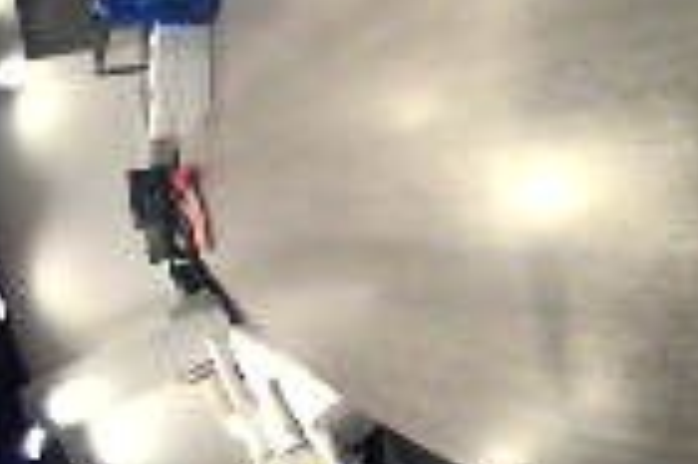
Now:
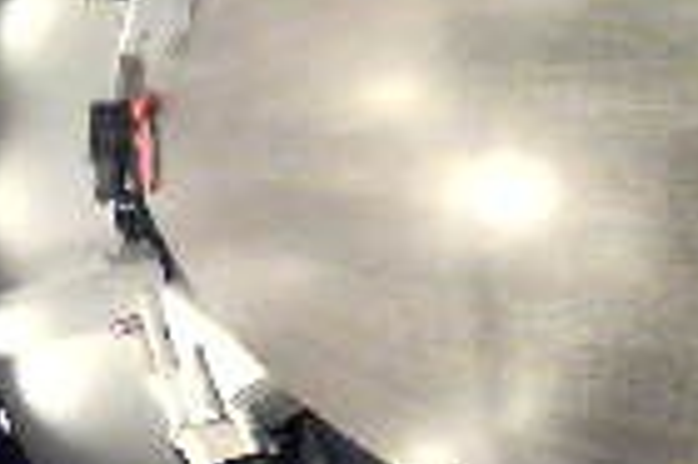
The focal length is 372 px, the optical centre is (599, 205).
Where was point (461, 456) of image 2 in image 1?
[536, 450]
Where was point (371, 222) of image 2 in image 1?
[430, 243]
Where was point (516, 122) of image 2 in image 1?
[550, 137]
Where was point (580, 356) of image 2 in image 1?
[638, 345]
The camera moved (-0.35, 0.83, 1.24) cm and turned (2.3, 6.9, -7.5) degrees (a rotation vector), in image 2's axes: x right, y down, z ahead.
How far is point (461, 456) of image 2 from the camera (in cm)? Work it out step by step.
In image 1: (536, 450)
Lens distortion: too large to triangulate
Depth ≈ 21.5 cm
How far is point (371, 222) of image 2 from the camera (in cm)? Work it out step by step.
In image 1: (430, 243)
Lens distortion: too large to triangulate
Depth ≈ 21.5 cm
